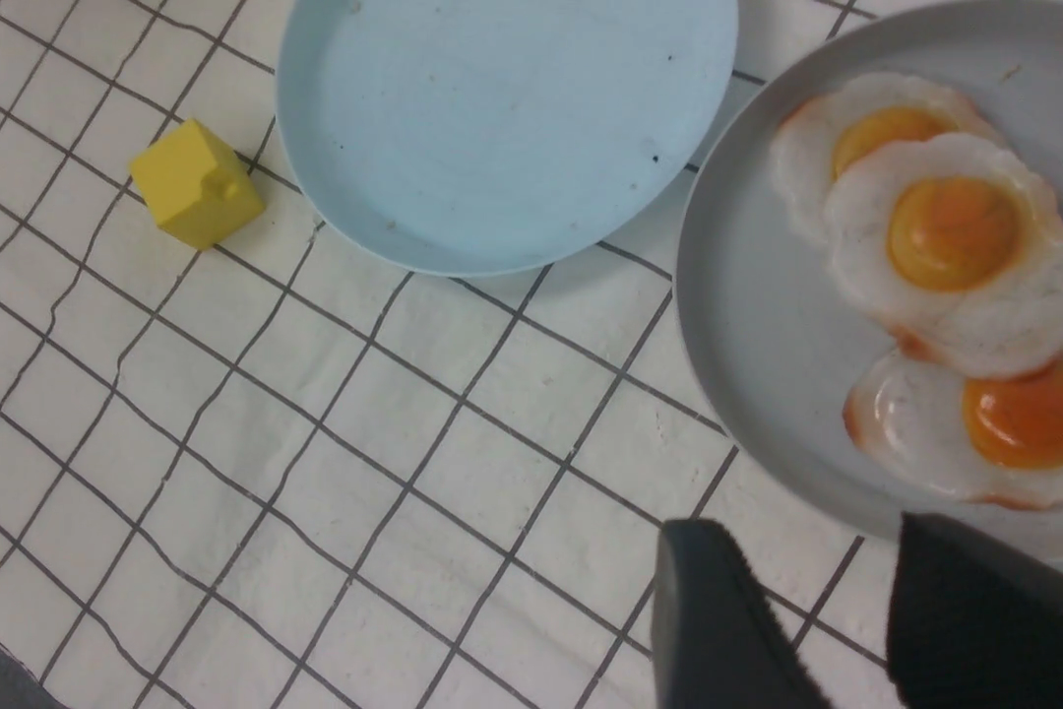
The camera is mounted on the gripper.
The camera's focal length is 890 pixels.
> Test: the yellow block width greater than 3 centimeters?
yep
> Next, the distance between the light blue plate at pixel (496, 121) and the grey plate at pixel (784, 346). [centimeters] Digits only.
14.7
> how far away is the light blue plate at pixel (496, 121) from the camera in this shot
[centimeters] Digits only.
37.0
